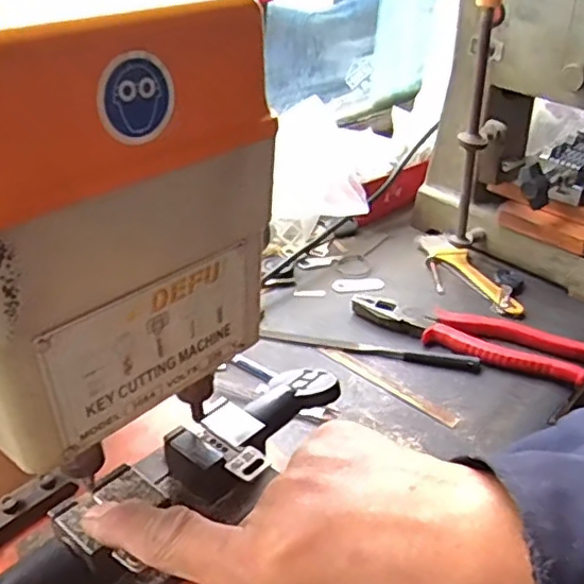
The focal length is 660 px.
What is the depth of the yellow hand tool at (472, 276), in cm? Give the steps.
Edge pixels: (424, 234), (504, 315)
Actual span across the line of sight ≈ 10.6 cm
Span in pixels = √((504 - 424)² + (315 - 234)²) = 114 px
Distance from the camera = focal length × actual span / span in pixels = 660 × 10.6 / 114 = 61.4 cm
